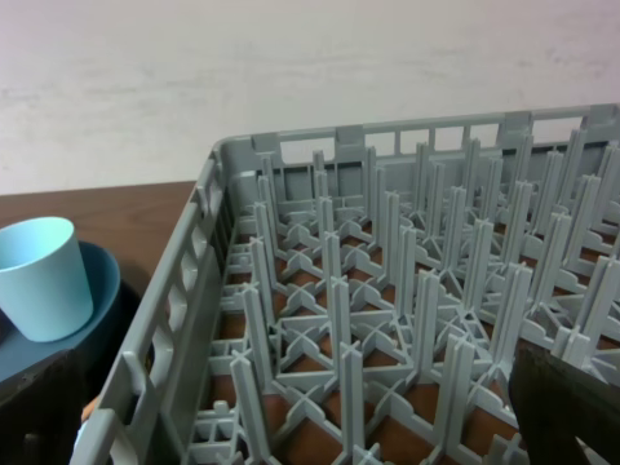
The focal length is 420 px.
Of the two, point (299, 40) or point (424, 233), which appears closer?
point (424, 233)

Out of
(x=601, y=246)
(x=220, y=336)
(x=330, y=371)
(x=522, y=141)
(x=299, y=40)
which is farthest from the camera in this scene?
(x=299, y=40)

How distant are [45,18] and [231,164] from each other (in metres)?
0.309

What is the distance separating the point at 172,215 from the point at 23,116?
263 millimetres

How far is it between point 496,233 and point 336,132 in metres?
0.194

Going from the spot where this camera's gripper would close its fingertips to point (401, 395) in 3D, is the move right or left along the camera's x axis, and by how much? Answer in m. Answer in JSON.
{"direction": "right", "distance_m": 0.062}

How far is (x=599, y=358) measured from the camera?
27.7cm

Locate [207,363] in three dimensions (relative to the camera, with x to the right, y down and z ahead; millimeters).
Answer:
(-73, 93, 294)

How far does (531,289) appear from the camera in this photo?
13.00 inches

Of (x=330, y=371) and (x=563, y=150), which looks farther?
(x=563, y=150)

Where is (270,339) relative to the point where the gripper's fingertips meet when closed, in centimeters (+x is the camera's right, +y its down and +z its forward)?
(-2.7, 4.5, 21.9)

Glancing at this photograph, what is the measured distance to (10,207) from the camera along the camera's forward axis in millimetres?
587

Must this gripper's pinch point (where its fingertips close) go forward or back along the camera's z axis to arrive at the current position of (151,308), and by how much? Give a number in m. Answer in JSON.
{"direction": "forward", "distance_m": 0.132}

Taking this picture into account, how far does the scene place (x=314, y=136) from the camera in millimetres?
455

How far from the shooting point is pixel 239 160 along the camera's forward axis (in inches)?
18.12

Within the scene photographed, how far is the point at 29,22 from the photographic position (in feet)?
1.653

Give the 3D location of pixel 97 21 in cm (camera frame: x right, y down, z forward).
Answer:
(-26.2, -26.0, 50.3)

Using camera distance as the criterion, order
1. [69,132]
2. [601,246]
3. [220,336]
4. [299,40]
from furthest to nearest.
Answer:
[69,132], [299,40], [601,246], [220,336]

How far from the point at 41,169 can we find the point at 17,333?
349 millimetres

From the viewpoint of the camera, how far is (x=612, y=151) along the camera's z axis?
0.416 metres

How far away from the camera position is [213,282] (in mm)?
346

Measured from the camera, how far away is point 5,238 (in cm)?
33.0

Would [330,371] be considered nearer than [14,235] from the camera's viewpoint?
Yes

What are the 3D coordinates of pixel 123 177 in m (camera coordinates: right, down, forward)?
(-0.276, -0.081, 0.609)

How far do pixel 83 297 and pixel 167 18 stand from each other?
0.353 m

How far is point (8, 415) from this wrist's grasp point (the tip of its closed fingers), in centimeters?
5.4

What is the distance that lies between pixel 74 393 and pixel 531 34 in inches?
23.07
